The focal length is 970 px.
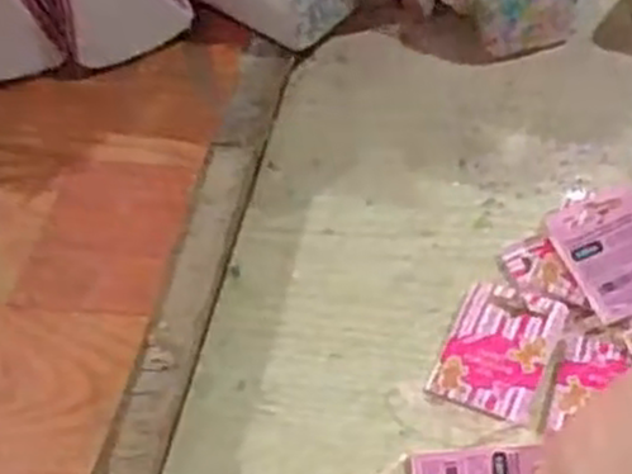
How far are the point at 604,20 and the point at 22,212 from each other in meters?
0.325

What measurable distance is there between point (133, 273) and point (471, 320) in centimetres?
15.9

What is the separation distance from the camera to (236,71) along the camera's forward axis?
0.535 m

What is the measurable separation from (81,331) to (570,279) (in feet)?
0.717

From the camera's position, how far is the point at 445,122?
514mm

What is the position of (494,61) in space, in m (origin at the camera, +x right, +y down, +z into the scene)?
(0.100, -0.096, 0.535)

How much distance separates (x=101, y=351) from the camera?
437 millimetres

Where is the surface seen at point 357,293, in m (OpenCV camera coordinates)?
(0.021, 0.027, 0.451)

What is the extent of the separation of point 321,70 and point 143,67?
95 mm

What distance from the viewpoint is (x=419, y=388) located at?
1.350ft

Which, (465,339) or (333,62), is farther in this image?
(333,62)

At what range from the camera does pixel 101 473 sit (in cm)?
39.8

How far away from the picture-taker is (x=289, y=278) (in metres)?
0.463

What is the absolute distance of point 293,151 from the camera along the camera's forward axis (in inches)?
20.00

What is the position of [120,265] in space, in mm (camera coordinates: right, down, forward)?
(-89, 14, 466)

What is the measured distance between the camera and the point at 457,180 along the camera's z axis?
1.588 feet

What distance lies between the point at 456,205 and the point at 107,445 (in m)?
0.197

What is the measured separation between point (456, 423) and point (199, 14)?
0.919 ft

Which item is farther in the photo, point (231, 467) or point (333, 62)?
point (333, 62)

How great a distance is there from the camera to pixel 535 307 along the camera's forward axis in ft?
1.369
